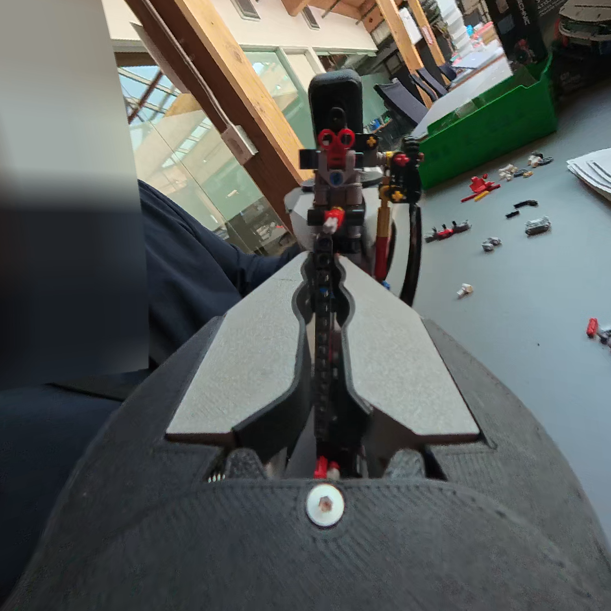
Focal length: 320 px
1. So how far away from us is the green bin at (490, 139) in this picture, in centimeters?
The depth is 57 cm.
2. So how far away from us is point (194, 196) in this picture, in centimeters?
Maybe 381 cm.
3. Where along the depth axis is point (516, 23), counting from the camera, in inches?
The depth is 23 in.
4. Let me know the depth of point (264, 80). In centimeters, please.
The camera is 398 cm from point (264, 80).
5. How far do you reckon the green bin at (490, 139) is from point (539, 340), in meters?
About 0.51 m.
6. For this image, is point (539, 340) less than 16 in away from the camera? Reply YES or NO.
YES
